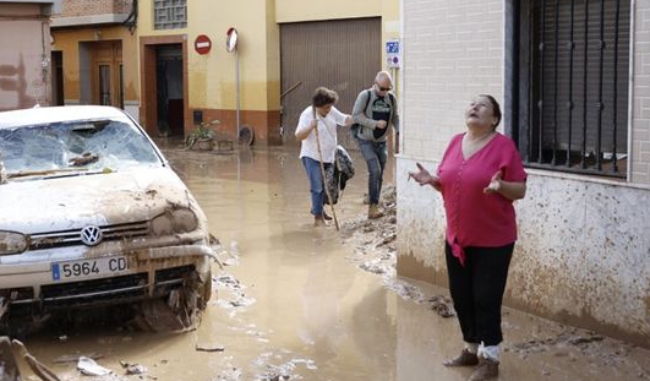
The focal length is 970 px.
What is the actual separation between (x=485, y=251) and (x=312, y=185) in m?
6.01

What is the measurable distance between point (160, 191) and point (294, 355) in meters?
1.63

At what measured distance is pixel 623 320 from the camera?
661cm

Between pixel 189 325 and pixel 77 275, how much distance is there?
3.47 ft

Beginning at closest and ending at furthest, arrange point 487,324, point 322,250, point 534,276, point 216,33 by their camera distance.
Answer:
point 487,324 < point 534,276 < point 322,250 < point 216,33

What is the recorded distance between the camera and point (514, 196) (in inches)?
226

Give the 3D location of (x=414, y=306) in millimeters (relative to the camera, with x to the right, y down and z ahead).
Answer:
(737, 960, 7986)

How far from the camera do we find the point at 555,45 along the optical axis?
742cm

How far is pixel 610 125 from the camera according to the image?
275 inches

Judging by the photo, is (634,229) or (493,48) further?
(493,48)

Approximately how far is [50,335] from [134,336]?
2.15 ft

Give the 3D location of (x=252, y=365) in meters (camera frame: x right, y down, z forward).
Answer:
(-0.49, 1.18, 6.49)

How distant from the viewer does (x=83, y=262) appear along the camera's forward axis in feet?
21.9

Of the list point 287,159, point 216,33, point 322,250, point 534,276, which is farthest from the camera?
point 216,33

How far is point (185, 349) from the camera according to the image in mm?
6850

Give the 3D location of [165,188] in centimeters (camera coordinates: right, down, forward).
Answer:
(-122, -2, 739)

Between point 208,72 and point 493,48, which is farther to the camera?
point 208,72

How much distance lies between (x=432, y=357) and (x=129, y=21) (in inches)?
931

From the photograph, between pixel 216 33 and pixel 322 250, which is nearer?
pixel 322 250

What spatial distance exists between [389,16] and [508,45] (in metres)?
13.2

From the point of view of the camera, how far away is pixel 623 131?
6.84m

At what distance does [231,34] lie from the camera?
24.6 m

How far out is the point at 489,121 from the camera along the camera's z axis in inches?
233
